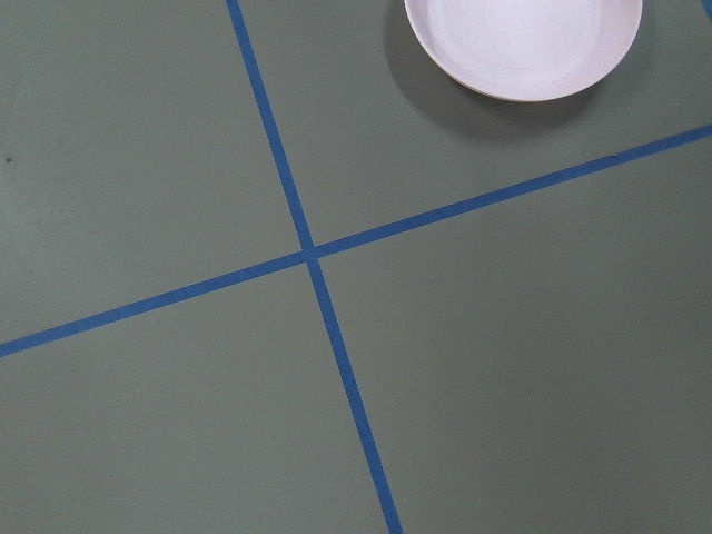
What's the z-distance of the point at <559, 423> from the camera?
0.407 m
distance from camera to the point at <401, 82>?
0.444 m
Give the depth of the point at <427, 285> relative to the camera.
0.421 m
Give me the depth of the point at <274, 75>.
0.445 m
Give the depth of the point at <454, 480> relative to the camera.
0.401 m
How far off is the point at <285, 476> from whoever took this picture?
0.401 m
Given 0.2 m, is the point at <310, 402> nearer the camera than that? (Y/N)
N
